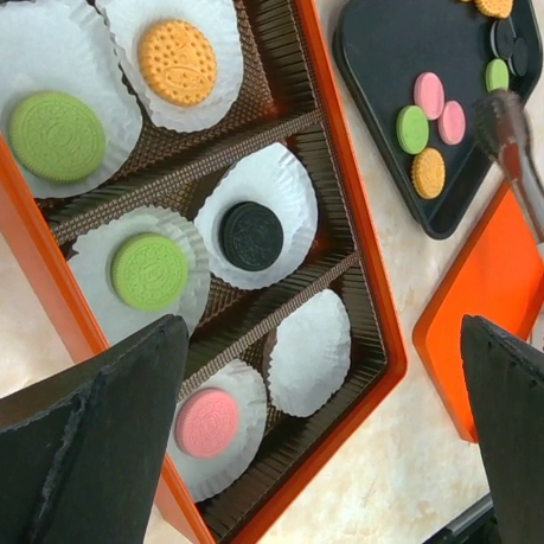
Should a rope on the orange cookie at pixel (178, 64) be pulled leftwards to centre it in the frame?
No.
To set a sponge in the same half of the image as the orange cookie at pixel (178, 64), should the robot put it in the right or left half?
Left.
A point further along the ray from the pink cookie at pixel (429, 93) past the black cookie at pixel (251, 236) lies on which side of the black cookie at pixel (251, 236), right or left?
Left.
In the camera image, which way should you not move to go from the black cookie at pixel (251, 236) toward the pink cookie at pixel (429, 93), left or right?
Left.
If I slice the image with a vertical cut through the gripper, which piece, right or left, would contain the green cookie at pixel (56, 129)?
Left.
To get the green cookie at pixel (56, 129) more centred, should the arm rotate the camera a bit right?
No.
